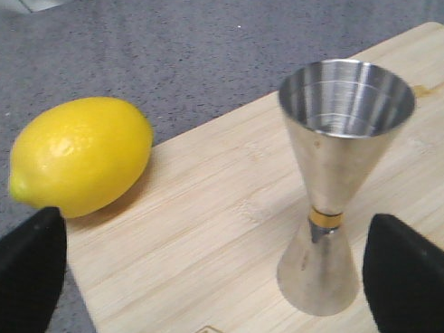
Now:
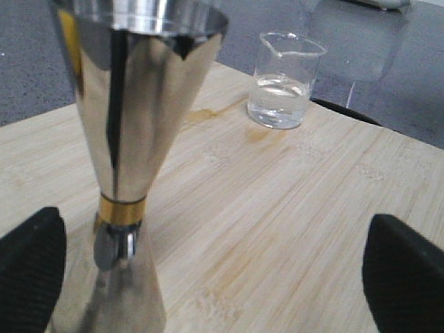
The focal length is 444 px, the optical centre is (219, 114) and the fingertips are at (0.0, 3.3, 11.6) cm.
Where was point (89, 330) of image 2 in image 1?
[303, 286]
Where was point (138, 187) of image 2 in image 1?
[337, 208]
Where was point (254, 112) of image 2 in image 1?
out of view
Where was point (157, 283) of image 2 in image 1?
[353, 261]
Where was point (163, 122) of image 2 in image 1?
[353, 177]
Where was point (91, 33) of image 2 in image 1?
[303, 133]
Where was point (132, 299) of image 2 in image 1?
[331, 274]
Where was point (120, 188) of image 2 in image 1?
[324, 207]
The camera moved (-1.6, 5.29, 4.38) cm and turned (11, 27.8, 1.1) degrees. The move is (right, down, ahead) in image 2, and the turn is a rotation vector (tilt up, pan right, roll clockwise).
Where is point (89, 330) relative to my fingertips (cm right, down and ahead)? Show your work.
Match in image 1: (303, 286)
Lens distortion: small
Without the rotation = (303, 286) rotated by (-11, -27.8, -1.1) degrees = (84, 401)
Disparity in y = 401 - 330 = 71 px
Pixels from centre = 401 - 114 = 287 px
Depth = (focal length * move down - pixels from centre * move ahead) / disparity = (444 * 5.29 - 287 * 4.38) / 71 = (2348.76 - 1257.06) / 71 = 1091.7 / 71 = 15.4 cm
Right of the camera = (x - centre x) * depth / focal length = (89 - 219) * 15.4 / 444 = -4.5 cm
Down from the camera = (y - centre y) * depth / focal length = (330 - 114) * 15.4 / 444 = 7.5 cm
Offset = (right, down, depth) - fingertips = (-4.5, 7.5, 15.4) - (0.0, 3.3, 11.6) = (-4.5, 4.2, 3.8) cm
Between the fingers? no
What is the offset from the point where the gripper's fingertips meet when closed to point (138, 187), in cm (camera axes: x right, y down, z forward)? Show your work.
Match in image 1: (337, 208)
Lens distortion: small
Without the rotation = (337, 208) rotated by (-11, -27.8, -1.1) degrees = (120, 302)
Disparity in y = 302 - 187 = 115 px
Pixels from centre = 302 - 114 = 188 px
Depth = (focal length * move down - pixels from centre * move ahead) / disparity = (444 * 5.29 - 188 * 4.38) / 115 = (2348.76 - 823.44) / 115 = 1525.32 / 115 = 13.3 cm
Right of the camera = (x - centre x) * depth / focal length = (138 - 219) * 13.3 / 444 = -2.4 cm
Down from the camera = (y - centre y) * depth / focal length = (187 - 114) * 13.3 / 444 = 2.2 cm
Offset = (right, down, depth) - fingertips = (-2.4, 2.2, 13.3) - (0.0, 3.3, 11.6) = (-2.4, -1.1, 1.7) cm
Between the fingers? no
